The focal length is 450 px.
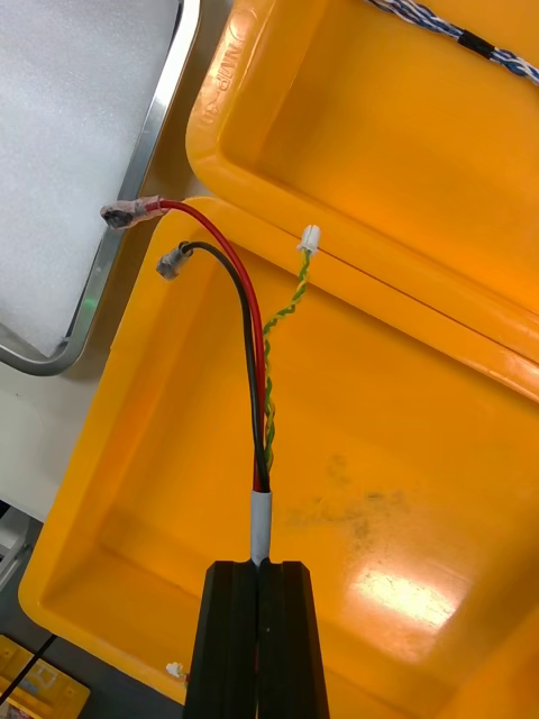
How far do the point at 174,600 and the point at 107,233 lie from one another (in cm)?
27.5

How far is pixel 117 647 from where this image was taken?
29.3 cm

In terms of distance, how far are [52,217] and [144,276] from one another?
10.7 cm

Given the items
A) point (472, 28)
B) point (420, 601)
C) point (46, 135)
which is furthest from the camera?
point (420, 601)

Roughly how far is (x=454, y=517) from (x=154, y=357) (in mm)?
221

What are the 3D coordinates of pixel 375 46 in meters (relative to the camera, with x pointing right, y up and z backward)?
(0.060, 0.161, -0.226)

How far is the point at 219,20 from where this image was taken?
0.237 m

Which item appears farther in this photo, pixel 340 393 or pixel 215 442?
pixel 215 442

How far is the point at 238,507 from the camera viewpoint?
0.320m

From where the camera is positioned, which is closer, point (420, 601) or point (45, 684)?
point (420, 601)

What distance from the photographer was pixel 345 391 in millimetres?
281

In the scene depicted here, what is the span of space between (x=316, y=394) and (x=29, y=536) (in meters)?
0.552

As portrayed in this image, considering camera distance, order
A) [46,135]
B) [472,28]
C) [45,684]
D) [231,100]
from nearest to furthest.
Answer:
[231,100], [472,28], [46,135], [45,684]

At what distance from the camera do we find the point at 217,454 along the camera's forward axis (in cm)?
31.1

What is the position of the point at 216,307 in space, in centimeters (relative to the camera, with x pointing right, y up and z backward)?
(-2.8, 3.3, -28.2)

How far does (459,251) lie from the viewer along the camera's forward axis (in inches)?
9.67

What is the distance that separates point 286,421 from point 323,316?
0.245 feet

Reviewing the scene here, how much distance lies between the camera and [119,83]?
24.4cm

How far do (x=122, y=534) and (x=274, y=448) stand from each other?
148 mm

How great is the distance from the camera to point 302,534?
1.038 feet

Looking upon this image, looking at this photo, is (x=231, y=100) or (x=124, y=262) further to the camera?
(x=124, y=262)

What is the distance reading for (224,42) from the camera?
0.587 ft

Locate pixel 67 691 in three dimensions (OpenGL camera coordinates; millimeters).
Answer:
(-704, -1219, -1607)
